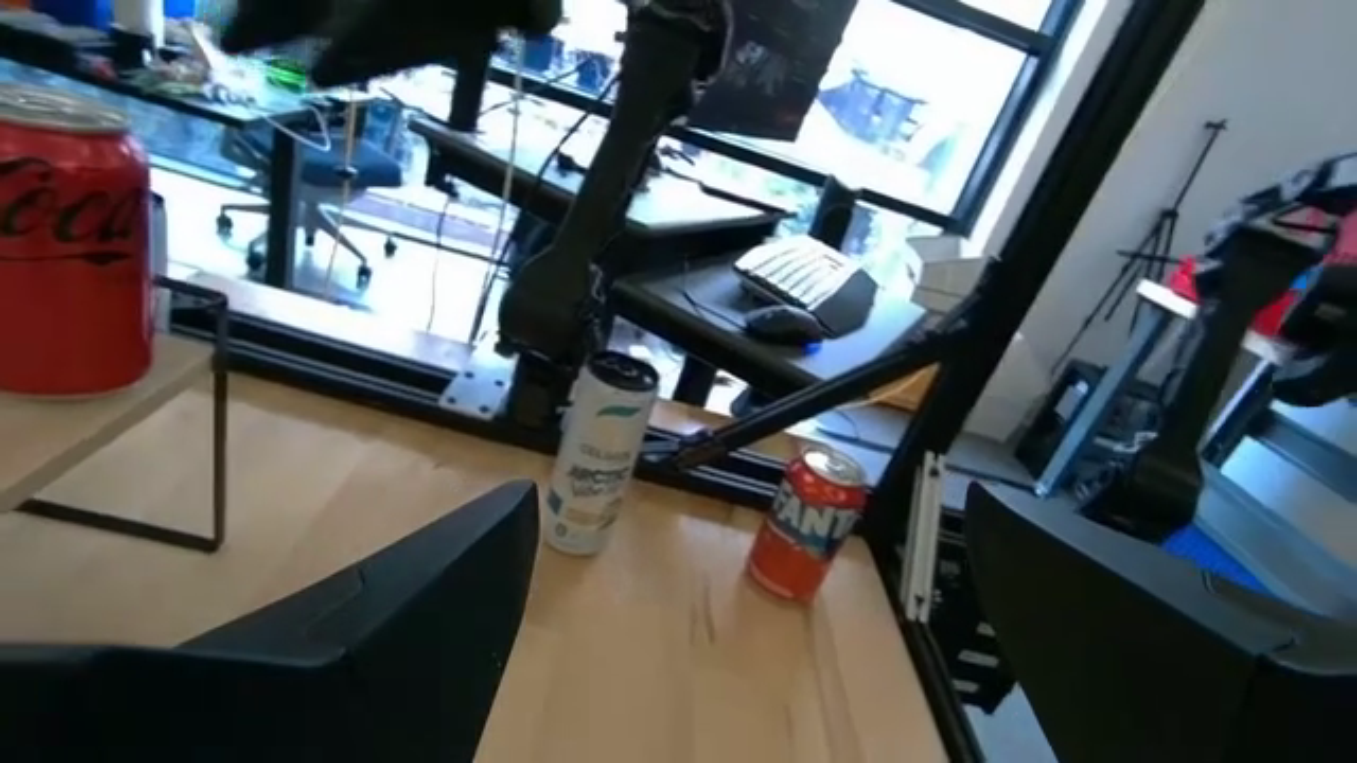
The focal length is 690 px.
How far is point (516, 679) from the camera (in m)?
0.423
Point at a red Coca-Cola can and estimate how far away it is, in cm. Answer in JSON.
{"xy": [73, 157], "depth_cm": 26.3}
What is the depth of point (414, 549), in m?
0.080
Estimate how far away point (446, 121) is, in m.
1.081
